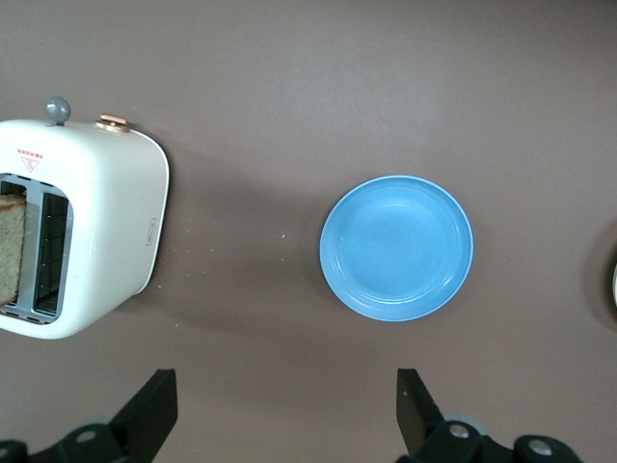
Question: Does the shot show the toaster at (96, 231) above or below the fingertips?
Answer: Above

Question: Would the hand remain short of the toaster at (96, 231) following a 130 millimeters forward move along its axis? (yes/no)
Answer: Yes

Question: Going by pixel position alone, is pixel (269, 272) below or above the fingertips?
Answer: Above

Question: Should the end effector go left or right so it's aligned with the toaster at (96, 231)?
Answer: left

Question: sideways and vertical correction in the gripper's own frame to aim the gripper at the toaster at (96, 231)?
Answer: Left by 202 millimeters / up by 48 millimeters

